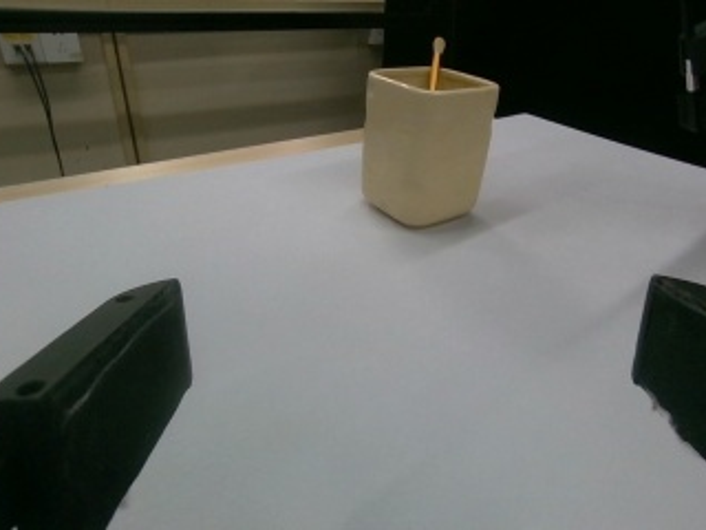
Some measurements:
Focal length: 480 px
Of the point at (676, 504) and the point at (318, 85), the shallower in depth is the point at (676, 504).
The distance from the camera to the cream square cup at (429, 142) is 34.4 centimetres.
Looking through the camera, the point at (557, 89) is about 111.8 centimetres away.
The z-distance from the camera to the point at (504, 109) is 128.0 centimetres.
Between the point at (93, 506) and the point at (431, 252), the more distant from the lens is the point at (431, 252).
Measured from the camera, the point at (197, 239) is 35.5 centimetres away.
